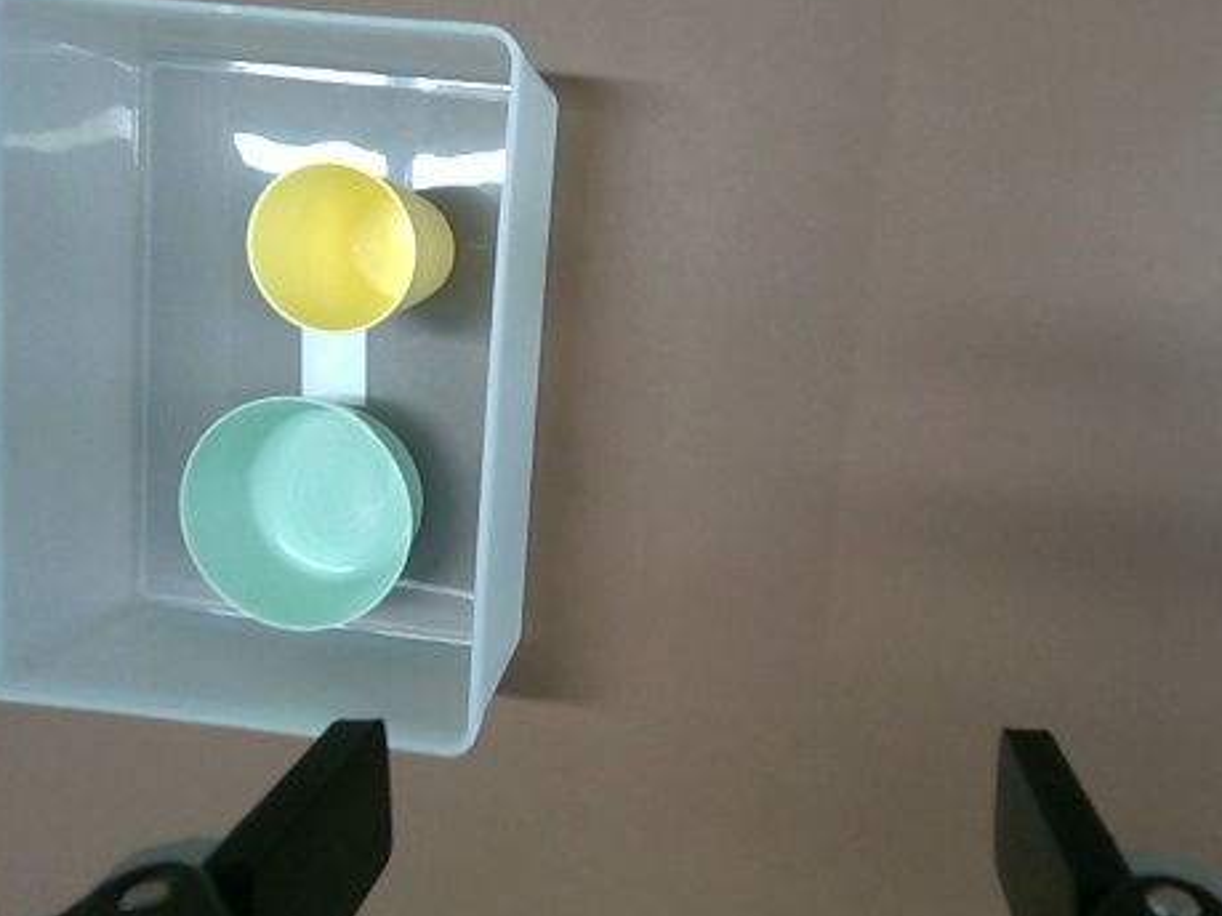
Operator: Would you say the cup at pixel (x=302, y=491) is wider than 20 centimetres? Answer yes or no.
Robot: no
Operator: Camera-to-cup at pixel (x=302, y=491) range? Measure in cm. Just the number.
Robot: 56.2
